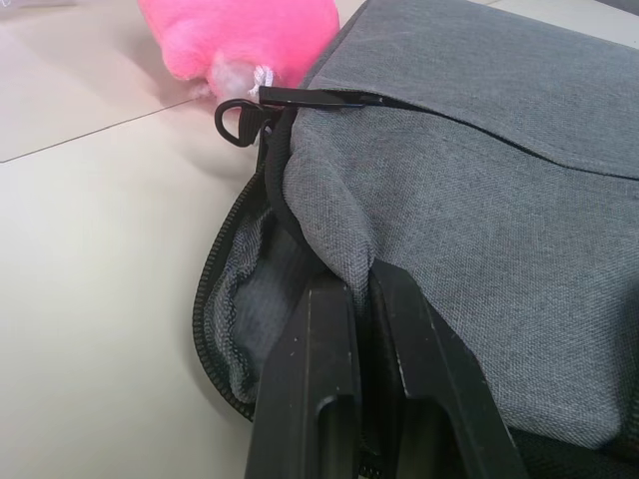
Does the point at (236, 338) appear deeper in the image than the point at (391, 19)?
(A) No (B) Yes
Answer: A
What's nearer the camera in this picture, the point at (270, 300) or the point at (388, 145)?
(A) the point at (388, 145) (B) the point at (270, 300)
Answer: B
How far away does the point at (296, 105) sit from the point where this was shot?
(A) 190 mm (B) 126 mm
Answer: B
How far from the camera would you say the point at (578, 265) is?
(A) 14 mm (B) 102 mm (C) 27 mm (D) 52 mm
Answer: B
